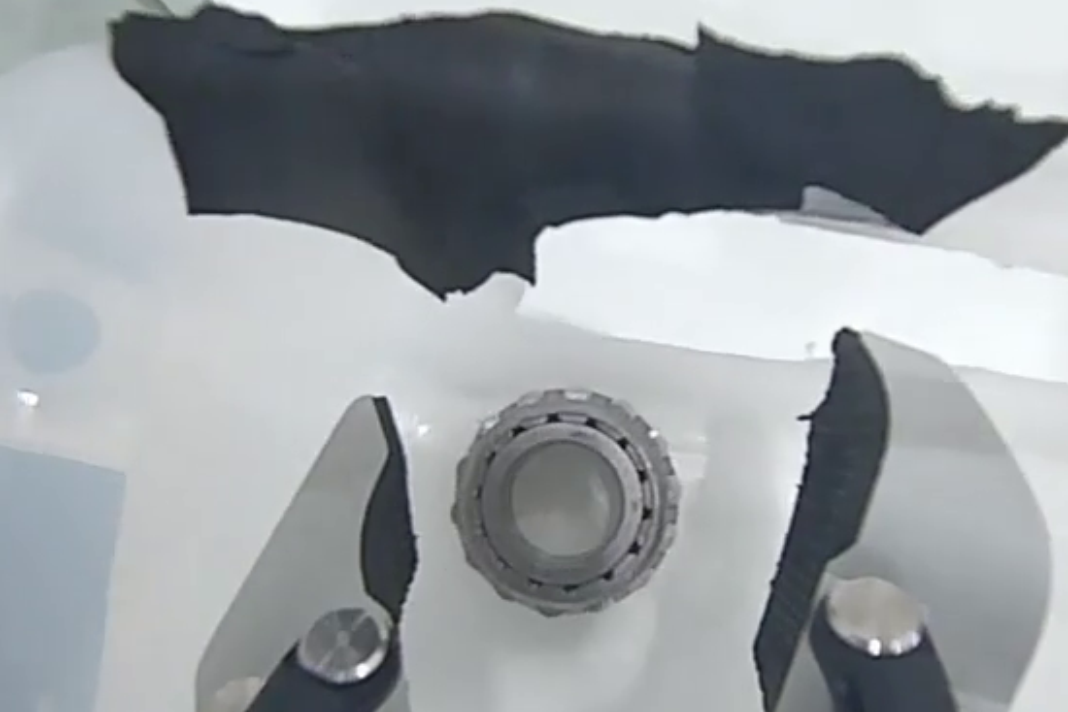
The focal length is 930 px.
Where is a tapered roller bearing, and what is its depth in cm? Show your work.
Pixel: (566, 520)
Opposite edges: (453, 503), (678, 503)
Apparent size = 678 - 453 = 225 px
True size: about 3.6 cm
Depth = focal length * true size / apparent size = 930 * 3.6 / 225 = 14.9 cm
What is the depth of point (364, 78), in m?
0.07
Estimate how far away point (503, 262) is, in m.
0.09
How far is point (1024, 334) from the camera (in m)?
0.16
